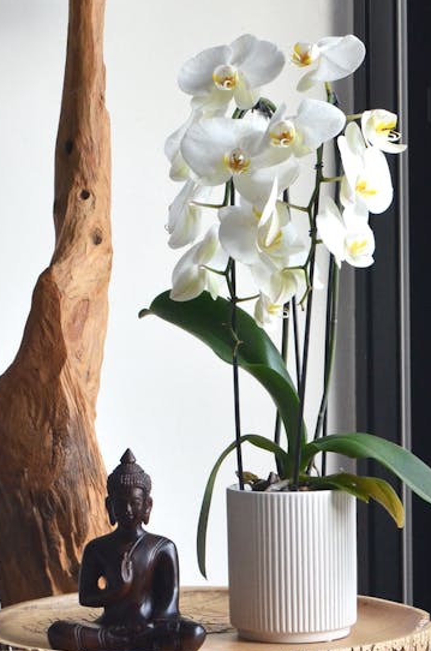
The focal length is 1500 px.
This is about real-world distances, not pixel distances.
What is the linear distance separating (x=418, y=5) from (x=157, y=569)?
1011mm

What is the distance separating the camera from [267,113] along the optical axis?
4.00 feet

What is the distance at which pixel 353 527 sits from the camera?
4.11 feet

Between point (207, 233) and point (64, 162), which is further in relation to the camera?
point (64, 162)

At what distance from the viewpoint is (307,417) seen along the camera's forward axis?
2055mm

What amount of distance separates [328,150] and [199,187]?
862 millimetres

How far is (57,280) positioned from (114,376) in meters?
0.44

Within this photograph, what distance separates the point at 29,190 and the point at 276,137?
892 millimetres

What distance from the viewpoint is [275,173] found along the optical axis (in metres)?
1.18

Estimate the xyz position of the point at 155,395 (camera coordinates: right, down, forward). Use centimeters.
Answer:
(-8, 9, 204)

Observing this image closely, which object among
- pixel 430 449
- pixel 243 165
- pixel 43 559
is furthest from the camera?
pixel 430 449

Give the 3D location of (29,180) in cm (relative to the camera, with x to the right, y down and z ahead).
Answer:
(-25, -19, 200)

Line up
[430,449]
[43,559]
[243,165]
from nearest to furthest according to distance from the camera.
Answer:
[243,165] → [43,559] → [430,449]

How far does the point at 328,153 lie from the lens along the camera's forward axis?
2080 millimetres

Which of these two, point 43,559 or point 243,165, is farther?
point 43,559

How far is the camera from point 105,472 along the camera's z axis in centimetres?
162

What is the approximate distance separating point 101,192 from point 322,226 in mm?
512

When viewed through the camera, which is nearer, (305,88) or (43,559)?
(305,88)

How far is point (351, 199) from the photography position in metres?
1.21

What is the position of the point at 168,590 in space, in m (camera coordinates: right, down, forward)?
(-0.04, 0.21, 1.23)

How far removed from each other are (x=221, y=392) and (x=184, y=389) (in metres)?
0.05

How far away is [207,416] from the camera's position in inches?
80.8

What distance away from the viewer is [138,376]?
80.2 inches
